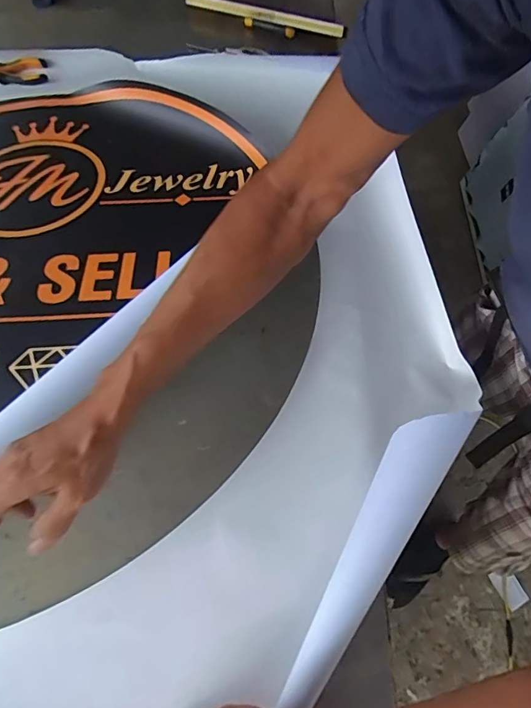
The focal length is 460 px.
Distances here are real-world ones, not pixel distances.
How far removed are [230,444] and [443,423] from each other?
255 millimetres

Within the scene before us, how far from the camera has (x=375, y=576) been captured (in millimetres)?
431

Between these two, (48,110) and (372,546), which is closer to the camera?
(372,546)

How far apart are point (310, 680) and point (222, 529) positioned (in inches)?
6.22

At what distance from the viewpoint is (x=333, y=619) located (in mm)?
420

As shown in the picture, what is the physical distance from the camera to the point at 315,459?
539mm

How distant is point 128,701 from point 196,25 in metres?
1.212

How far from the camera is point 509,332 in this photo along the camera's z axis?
1.905 feet

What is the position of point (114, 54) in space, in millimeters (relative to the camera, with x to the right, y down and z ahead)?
(-297, -601, 912)

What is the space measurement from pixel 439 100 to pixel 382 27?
0.174 ft

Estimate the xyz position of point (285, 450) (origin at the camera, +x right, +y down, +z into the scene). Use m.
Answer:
(0.027, 0.111, 0.541)

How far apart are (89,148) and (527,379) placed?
0.813m

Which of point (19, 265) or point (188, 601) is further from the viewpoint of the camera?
point (19, 265)

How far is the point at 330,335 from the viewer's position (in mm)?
593

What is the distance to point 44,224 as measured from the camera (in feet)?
2.415

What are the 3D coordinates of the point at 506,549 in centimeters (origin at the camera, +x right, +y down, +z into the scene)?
(36.3, 29.2, 66.8)

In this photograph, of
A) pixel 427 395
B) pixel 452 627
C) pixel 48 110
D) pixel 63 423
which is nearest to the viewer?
pixel 63 423

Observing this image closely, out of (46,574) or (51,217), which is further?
(51,217)

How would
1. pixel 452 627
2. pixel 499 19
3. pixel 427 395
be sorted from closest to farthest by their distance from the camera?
pixel 499 19
pixel 427 395
pixel 452 627

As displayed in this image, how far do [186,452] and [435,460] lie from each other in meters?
0.287

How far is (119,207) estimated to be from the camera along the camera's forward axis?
29.80 inches

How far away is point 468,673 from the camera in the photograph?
1.037 m

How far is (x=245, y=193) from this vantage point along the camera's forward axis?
37.0 cm
